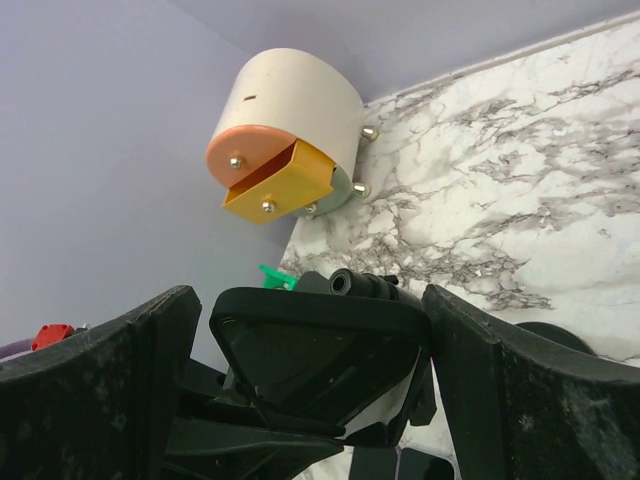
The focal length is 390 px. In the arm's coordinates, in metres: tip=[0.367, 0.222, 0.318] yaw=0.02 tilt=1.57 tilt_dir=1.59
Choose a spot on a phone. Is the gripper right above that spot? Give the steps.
Phone: pixel (315, 344)
Going straight down, the gripper lands at: (605, 431)
Gap right in the picture ≈ 0.007 m (as if seen from straight overhead; perspective puts the point's pixel left of the landing spot)
Gap up in the picture ≈ -0.023 m (as if seen from straight overhead; perspective puts the point's pixel above the landing spot)
Picture right, in the arm's axes = (cos(yaw), sin(yaw)) = (cos(0.02), sin(0.02)) = (1.000, 0.020)
Picture up, in the arm's axes = (-sin(yaw), cos(yaw)) = (-0.020, 1.000)
Move = gap right × picture right + gap up × picture up = 0.007 × (1.000, 0.020) + (-0.023) × (-0.020, 1.000) = (0.007, -0.023) m
Goal = tip + move = (0.367, 0.222) + (0.007, -0.023) = (0.374, 0.199) m
Length of the move = √(0.007² + (-0.023)²) = 0.024 m
Lined up (within 0.02 m)? 0.024 ≥ 0.02, so no
